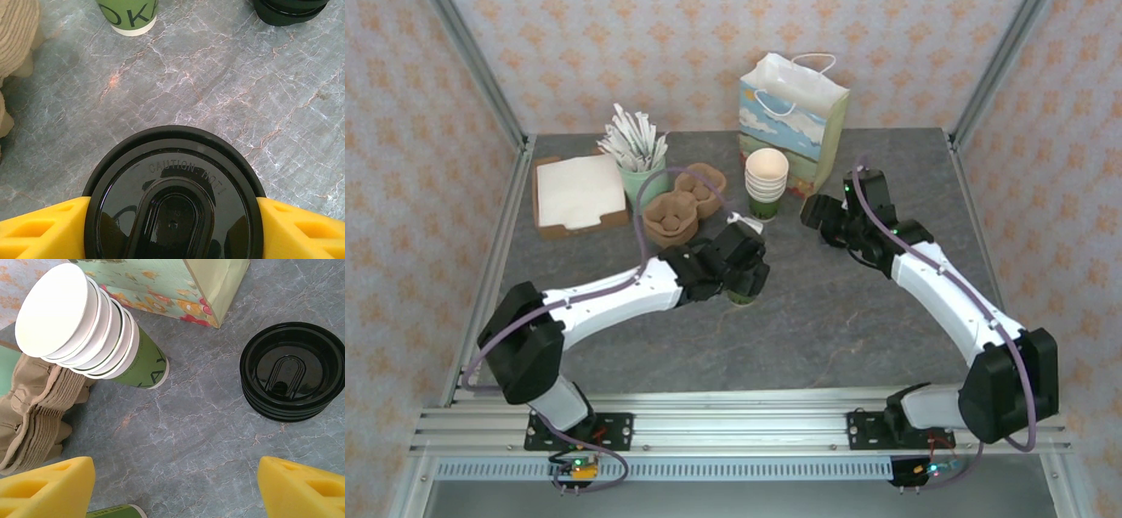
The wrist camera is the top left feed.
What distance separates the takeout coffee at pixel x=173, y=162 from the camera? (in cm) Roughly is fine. About 9 cm
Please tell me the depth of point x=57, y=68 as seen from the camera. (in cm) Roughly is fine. About 25 cm
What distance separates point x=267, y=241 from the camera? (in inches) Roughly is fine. About 3 in
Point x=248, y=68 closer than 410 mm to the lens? Yes
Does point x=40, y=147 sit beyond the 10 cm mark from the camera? Yes
